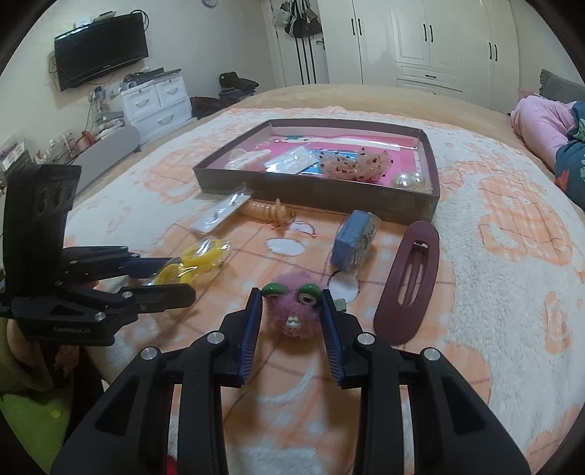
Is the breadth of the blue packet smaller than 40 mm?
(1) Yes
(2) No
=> (1)
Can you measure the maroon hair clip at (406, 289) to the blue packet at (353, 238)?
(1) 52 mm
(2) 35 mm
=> (1)
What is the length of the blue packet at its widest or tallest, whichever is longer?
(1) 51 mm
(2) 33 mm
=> (1)
